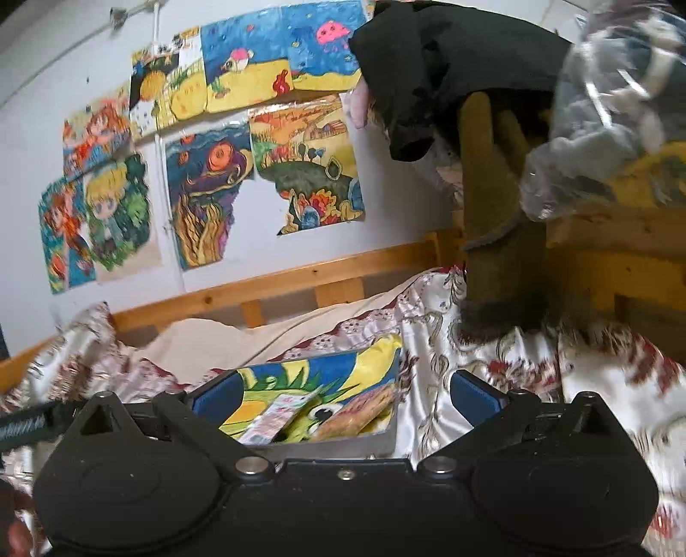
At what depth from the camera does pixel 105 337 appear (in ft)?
2.049

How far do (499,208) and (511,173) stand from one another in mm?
58

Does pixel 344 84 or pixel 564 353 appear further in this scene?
pixel 344 84

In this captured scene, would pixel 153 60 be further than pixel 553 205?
Yes

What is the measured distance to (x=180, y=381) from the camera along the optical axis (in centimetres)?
62.6

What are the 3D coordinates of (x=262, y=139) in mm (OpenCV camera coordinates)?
(-223, -413, 756)

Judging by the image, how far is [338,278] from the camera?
77.9 cm

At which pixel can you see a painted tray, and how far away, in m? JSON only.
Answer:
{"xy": [377, 356], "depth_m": 0.545}

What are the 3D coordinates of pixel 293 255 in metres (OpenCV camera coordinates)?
(-0.139, -0.104, 0.821)

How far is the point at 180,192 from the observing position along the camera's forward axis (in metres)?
0.754

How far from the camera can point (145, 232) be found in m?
0.758

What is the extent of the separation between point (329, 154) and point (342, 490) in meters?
0.838

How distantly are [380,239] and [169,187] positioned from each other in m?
0.598

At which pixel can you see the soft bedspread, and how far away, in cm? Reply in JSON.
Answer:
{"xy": [493, 364], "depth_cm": 39.1}

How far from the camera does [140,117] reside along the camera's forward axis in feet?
2.227

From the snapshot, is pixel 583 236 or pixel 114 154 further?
pixel 114 154

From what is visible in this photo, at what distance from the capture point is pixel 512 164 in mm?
375

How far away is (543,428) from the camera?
0.221 feet

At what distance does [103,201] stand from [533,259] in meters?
1.066
